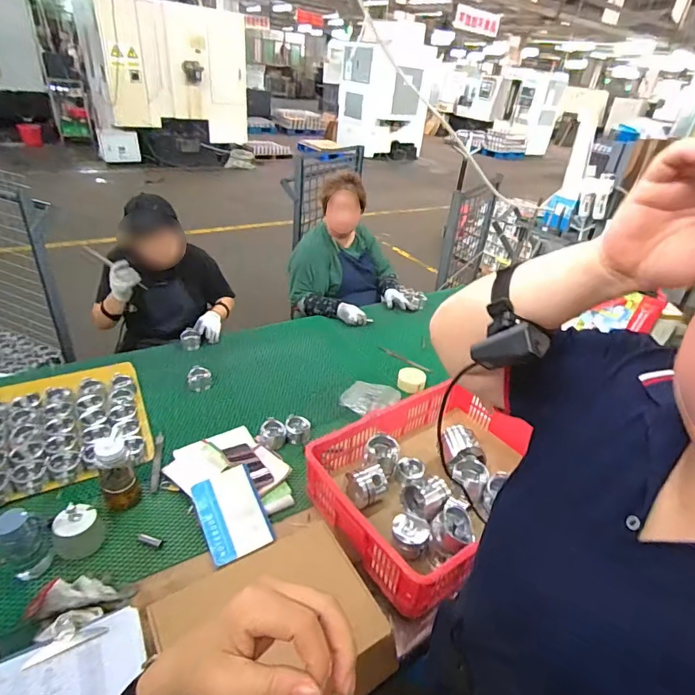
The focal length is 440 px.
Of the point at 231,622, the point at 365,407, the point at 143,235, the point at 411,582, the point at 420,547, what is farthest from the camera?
the point at 143,235

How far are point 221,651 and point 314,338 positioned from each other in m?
1.490

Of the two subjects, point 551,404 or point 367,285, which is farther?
point 367,285

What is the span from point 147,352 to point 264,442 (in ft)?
2.101

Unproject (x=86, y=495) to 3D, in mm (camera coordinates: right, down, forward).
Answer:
(-646, 365, 1088)

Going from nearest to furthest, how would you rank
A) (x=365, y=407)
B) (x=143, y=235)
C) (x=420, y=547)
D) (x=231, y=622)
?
1. (x=231, y=622)
2. (x=420, y=547)
3. (x=365, y=407)
4. (x=143, y=235)

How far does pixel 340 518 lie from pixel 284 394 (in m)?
0.570

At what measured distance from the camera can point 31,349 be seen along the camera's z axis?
2.050 meters

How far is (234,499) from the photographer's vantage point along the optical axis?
106.3 centimetres

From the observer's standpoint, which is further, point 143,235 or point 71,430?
point 143,235

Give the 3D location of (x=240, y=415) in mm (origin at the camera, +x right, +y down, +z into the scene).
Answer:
(-332, 212, 1360)

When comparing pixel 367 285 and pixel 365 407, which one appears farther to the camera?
pixel 367 285

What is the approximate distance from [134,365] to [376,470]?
36.76 inches

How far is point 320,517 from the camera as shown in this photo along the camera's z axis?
1.056 meters

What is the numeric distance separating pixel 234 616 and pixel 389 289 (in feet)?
6.166

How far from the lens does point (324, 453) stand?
43.44 inches

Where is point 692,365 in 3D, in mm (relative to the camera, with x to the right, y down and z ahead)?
(277, 15, 347)

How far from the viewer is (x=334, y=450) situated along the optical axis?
1122mm

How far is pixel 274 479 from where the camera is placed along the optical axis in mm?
1090

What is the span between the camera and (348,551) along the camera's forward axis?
96.8 cm

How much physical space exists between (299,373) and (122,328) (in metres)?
0.709

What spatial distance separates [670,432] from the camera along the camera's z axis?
16.34 inches

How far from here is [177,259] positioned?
1.711 metres
